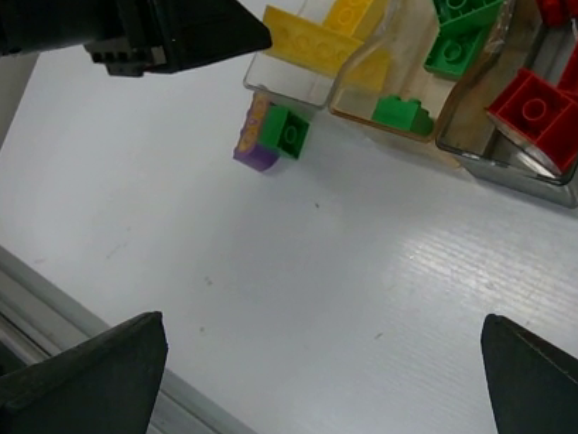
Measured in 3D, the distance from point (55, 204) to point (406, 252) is 41 centimetres.
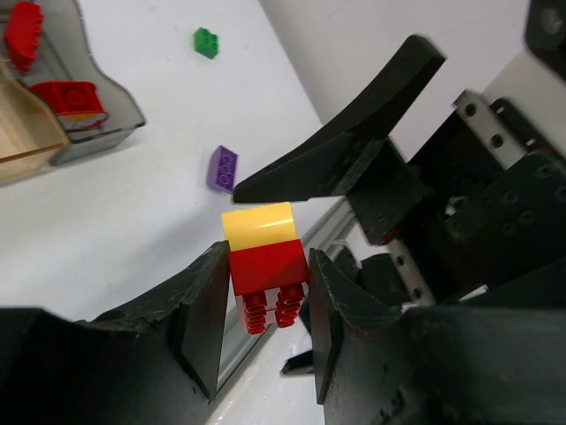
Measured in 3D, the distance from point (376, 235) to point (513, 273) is 8 centimetres.
